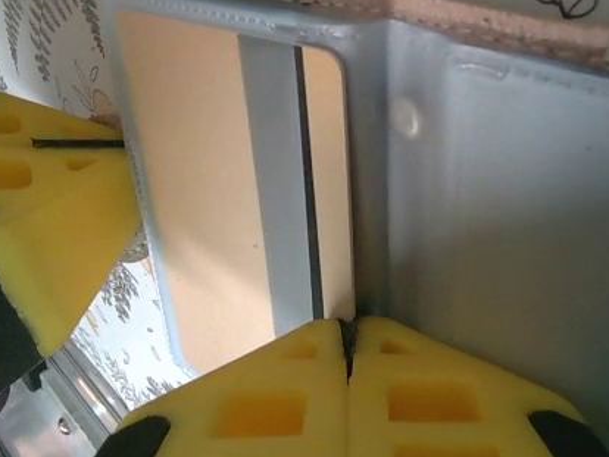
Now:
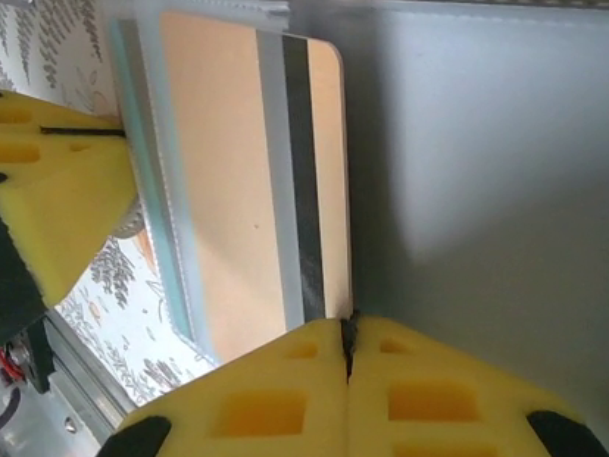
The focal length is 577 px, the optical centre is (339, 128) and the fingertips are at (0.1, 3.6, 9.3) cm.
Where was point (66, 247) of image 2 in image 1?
[66, 287]
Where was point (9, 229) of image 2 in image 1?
out of view
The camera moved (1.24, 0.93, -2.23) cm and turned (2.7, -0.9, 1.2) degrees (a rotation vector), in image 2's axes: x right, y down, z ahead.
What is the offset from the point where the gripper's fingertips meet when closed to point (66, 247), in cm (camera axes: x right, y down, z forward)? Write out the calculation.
Match in image 1: (66, 287)
Lens distortion: small
With the camera's turn undone = (66, 287) rotated by (-2.7, 0.9, -1.2) degrees = (77, 321)
Disparity in y = 321 - 247 = 74 px
Pixels from centre = 321 - 128 = 193 px
Depth = (focal length * move down - pixels from centre * move ahead) / disparity = (577 * 0.93 - 193 * (-2.23)) / 74 = (536.61 - (-430.39)) / 74 = 967 / 74 = 13.1 cm
Right of the camera = (x - centre x) * depth / focal length = (66 - 339) * 13.1 / 577 = -6.2 cm
Down from the camera = (y - centre y) * depth / focal length = (247 - 128) * 13.1 / 577 = 2.7 cm
From the fingertips = (right, down, depth) - fingertips = (-6.2, 2.7, 13.1) - (0.1, 3.6, 9.3) = (-6.3, -0.9, 3.8) cm
If I closed now, would that point be between the fingertips? no
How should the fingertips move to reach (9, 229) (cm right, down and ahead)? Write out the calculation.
Match in image 1: out of view, so can't triangulate
Estimated depth ≈ 11.8 cm
Right of the camera = (x - centre x) * depth / focal length = (9 - 339) * 11.8 / 577 = -6.7 cm
Down from the camera = (y - centre y) * depth / focal length = (229 - 128) * 11.8 / 577 = 2.1 cm
From the fingertips = (right, down, depth) - fingertips = (-6.7, 2.1, 11.8) - (0.1, 3.6, 9.3) = (-6.8, -1.5, 2.5) cm
If I closed now, would that point be between the fingertips? no
